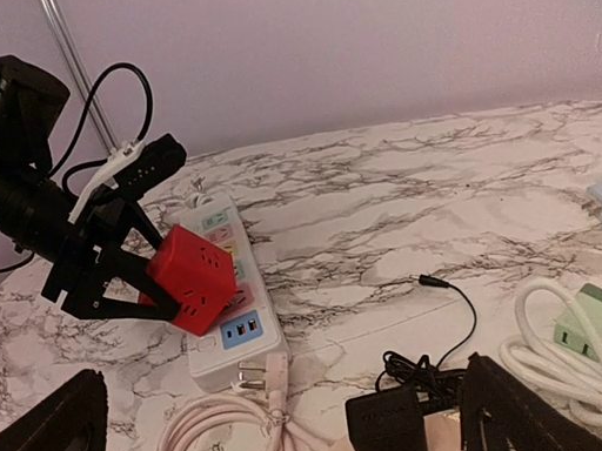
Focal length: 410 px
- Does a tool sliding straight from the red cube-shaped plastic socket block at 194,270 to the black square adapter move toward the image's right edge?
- yes
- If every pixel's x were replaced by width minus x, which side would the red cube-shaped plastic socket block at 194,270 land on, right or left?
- right
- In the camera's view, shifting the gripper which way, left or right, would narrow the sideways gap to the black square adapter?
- right
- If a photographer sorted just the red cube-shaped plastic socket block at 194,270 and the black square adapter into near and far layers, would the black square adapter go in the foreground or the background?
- the foreground
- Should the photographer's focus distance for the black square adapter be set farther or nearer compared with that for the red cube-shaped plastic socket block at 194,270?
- nearer
